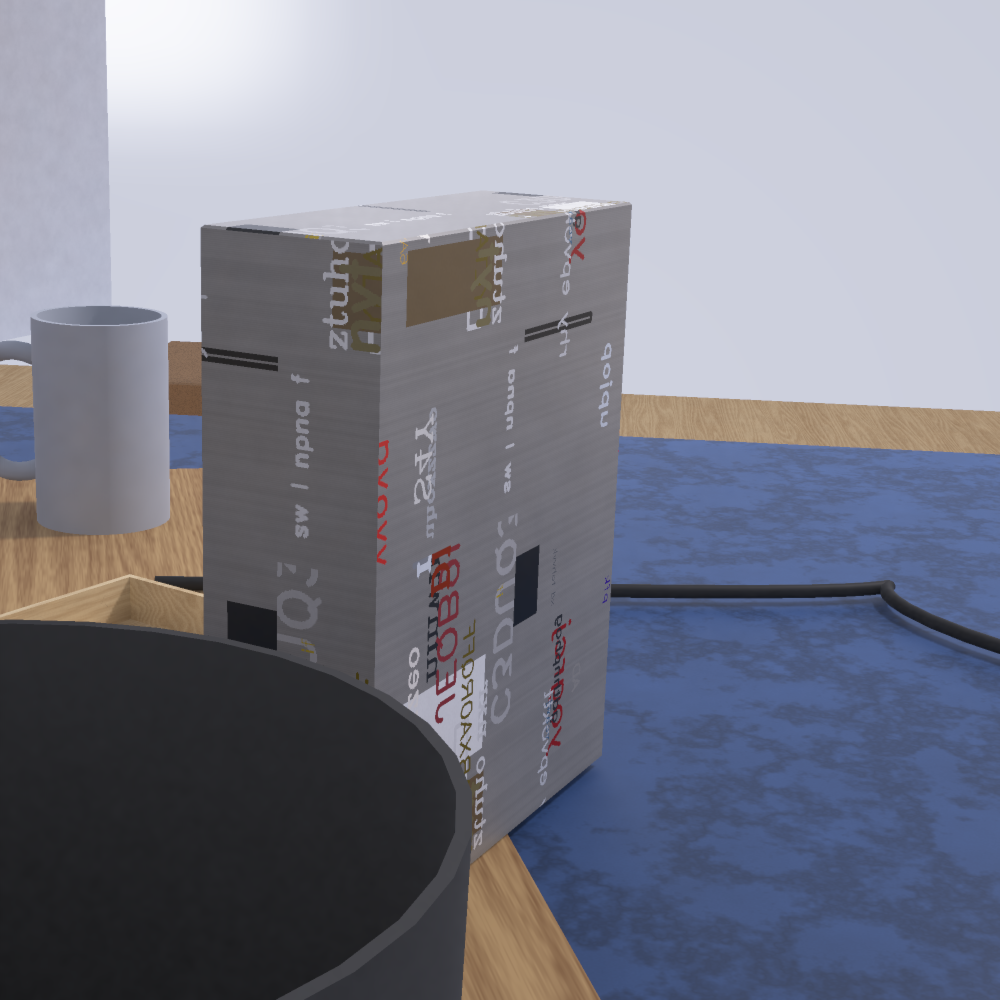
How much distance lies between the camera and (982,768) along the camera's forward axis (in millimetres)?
646

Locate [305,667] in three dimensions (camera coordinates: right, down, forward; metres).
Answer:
(-0.043, 0.037, 0.390)

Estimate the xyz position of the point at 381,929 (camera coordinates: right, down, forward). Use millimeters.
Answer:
(-26, 93, 379)

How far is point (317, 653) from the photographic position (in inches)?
18.99

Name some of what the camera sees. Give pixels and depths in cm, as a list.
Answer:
- box (425, 464): 48.3 cm

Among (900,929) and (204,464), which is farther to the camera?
(900,929)

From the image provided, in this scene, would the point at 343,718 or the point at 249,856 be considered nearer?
the point at 343,718

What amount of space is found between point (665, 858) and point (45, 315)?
49.4cm

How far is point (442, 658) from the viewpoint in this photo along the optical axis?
1.673 ft

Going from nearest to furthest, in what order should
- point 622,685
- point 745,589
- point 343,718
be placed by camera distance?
point 343,718, point 622,685, point 745,589

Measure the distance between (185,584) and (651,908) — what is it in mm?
344

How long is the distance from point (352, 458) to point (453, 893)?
18.8cm

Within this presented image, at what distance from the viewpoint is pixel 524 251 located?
0.518m

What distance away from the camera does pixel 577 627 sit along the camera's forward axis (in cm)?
59.8

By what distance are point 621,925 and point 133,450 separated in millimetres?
455

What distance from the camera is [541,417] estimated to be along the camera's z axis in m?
0.546

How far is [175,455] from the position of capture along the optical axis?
3.521 ft

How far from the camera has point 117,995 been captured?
16.97 inches
